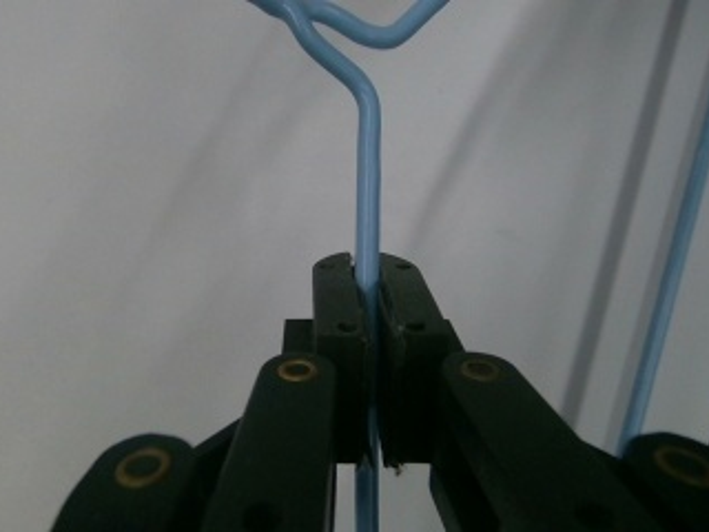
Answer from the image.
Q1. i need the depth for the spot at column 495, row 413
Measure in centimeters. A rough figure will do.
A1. 7 cm

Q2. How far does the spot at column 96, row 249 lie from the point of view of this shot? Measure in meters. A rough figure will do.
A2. 0.15 m

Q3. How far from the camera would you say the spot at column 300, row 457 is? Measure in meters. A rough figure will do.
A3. 0.06 m

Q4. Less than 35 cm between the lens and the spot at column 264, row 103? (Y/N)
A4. Y

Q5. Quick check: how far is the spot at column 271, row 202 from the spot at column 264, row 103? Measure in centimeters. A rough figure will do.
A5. 4 cm

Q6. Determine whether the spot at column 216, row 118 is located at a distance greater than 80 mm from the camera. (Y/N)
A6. Y

